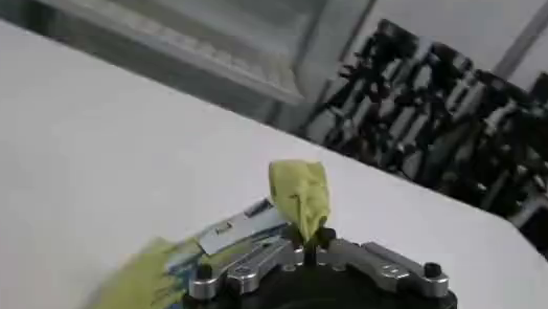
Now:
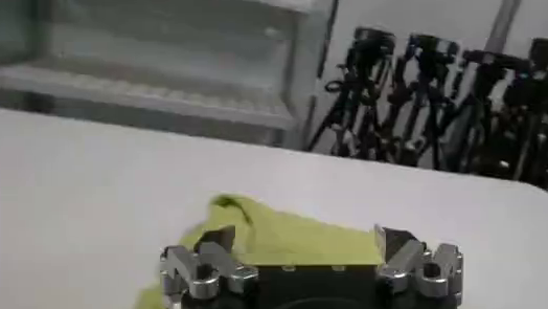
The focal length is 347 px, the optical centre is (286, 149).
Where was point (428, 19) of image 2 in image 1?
[451, 27]
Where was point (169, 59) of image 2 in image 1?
[187, 0]
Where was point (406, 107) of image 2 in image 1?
[408, 110]
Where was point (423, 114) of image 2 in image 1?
[421, 120]
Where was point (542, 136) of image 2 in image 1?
[521, 168]
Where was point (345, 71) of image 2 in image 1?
[360, 60]
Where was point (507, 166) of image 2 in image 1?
[483, 189]
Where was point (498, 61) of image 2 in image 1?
[506, 89]
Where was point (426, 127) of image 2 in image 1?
[420, 132]
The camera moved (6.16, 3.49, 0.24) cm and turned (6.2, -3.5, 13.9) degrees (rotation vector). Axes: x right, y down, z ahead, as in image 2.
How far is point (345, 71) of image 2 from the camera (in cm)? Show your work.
Match in image 1: (360, 60)
Lens distortion: small
With the camera's turn undone = (360, 60) rotated by (-6.2, 3.5, -13.9) degrees = (361, 80)
Parallax in x = 361 - 345 = 16 px
Pixels from centre = 361 - 286 = 75 px
Depth = (focal length * move right - pixels from centre * move ahead) / parallax = (347 * 6.16 - 75 * 0.24) / 16 = (2137.52 - 18) / 16 = 2119.52 / 16 = 132.5 cm
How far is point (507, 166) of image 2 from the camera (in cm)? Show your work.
Match in image 1: (483, 189)
Lens distortion: small
With the camera's turn undone = (483, 189) rotated by (-6.2, 3.5, -13.9) degrees = (523, 176)
Parallax in x = 523 - 507 = 16 px
Pixels from centre = 523 - 286 = 237 px
Depth = (focal length * move right - pixels from centre * move ahead) / parallax = (347 * 6.16 - 237 * 0.24) / 16 = (2137.52 - 56.88) / 16 = 2080.64 / 16 = 130.0 cm
